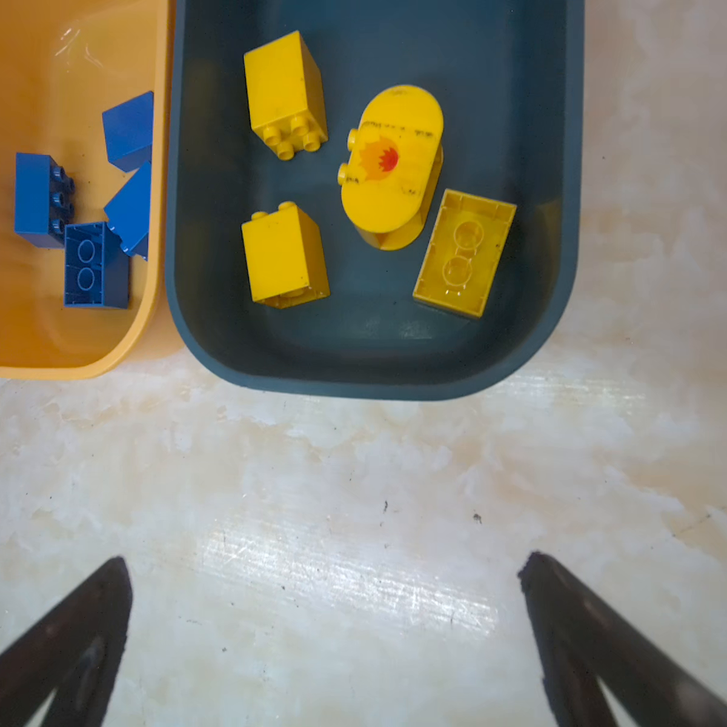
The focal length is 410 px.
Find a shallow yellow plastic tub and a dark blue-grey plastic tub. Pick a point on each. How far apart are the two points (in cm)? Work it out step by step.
Shallow yellow plastic tub: pixel (36, 64), depth ≈ 28.3 cm
Dark blue-grey plastic tub: pixel (492, 54), depth ≈ 20.4 cm
Offset across the image ≈ 29.0 cm
Depth offset = 28.3 − 20.4 = 7.9 cm
Straight-line distance = √(offset across the image² + depth offset²) = √(29.0² + 7.9²) = 30.1 cm
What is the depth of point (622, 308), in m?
0.19
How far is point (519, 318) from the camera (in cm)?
17.2
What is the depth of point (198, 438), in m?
0.25
